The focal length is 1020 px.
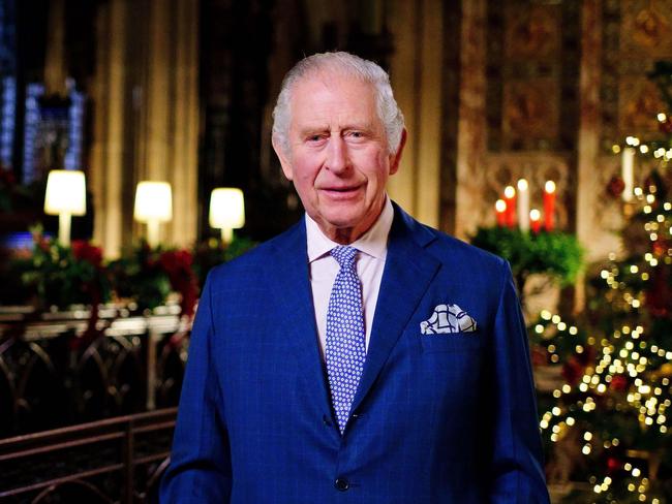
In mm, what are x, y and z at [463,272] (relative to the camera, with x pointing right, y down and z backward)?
(231, 36, -1838)

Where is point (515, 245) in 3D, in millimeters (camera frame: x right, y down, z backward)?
(930, -35, -5273)

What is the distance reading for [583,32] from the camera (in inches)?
379

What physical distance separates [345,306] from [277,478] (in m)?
0.32

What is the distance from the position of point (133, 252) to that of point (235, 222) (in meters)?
4.23

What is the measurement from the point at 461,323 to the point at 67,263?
324cm

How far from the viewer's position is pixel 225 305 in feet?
6.19

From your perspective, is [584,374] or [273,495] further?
[584,374]

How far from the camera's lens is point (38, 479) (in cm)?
416

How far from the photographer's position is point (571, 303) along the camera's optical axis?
379 inches

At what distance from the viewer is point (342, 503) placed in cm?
171

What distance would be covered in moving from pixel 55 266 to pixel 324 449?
3180mm

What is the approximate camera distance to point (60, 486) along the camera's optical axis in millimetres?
4605

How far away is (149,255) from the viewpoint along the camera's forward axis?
5125 mm

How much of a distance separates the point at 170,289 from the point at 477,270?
356 centimetres

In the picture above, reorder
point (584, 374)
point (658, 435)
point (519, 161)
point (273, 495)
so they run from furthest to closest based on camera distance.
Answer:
point (519, 161) > point (584, 374) > point (658, 435) > point (273, 495)

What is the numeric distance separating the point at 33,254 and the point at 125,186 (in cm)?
619

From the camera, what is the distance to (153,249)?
205 inches

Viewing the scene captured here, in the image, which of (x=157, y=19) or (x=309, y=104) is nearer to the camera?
(x=309, y=104)

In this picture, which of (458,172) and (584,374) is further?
(458,172)

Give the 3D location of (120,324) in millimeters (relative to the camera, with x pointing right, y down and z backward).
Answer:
(-1112, 376, -5246)

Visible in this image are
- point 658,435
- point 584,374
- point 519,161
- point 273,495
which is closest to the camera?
point 273,495

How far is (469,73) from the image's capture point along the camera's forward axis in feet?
32.8
